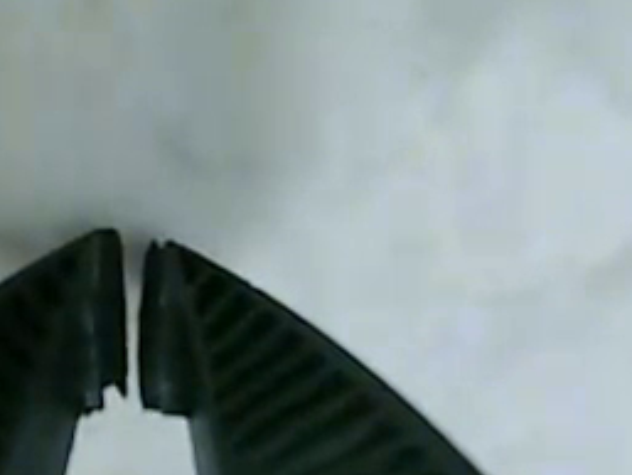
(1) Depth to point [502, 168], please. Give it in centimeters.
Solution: Approximately 12.0 cm
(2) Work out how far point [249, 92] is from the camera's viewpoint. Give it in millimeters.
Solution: Approximately 113 mm
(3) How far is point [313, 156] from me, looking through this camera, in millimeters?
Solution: Approximately 117 mm
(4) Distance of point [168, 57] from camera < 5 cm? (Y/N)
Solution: N
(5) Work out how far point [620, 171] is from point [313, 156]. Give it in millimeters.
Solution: Approximately 32 mm
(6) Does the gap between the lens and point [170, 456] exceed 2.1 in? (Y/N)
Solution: Y
